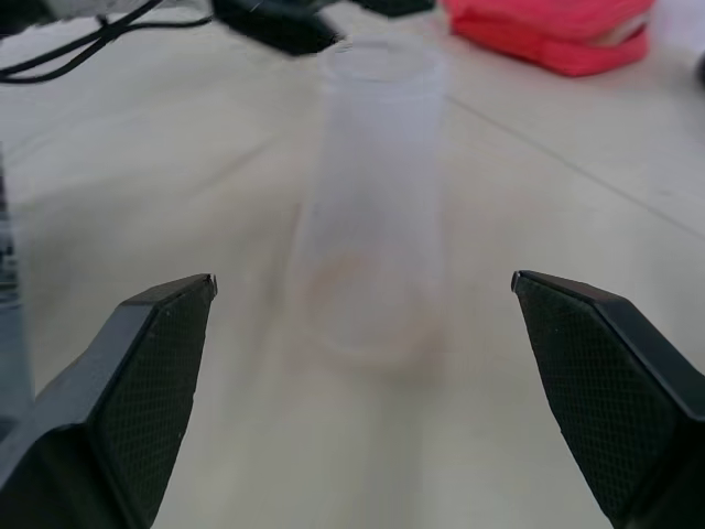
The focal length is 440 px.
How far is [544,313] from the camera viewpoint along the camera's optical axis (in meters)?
0.088

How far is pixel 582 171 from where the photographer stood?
1.152 feet

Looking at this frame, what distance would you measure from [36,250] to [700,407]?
1.079 ft

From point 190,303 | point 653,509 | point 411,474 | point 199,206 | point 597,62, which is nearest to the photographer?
point 653,509

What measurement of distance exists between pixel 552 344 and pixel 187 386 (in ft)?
0.233

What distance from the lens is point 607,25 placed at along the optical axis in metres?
0.459

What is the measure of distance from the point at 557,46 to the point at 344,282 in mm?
410

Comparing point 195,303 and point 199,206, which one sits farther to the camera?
point 199,206

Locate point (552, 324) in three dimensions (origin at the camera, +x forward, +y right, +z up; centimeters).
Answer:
(8.4, 4.0, -1.2)

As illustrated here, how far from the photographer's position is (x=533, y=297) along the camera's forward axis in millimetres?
93

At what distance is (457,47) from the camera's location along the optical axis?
21.61 inches

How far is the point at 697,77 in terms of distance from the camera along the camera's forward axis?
0.487m

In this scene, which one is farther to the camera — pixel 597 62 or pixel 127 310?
pixel 597 62

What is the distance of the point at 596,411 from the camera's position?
0.070m

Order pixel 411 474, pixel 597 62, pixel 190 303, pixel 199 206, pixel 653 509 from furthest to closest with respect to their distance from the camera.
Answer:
pixel 597 62 > pixel 199 206 > pixel 411 474 > pixel 190 303 > pixel 653 509

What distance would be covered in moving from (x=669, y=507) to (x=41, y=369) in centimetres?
25.3

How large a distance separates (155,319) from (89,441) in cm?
2.1

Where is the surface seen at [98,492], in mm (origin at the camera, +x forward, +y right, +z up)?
(58, -34, -31)

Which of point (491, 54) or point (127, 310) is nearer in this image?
point (127, 310)

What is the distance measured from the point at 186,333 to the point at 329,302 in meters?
0.162

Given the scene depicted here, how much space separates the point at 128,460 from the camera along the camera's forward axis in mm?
60

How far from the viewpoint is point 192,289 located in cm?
8.6

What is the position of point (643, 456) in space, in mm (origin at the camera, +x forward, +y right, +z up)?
(60, 42, -27)
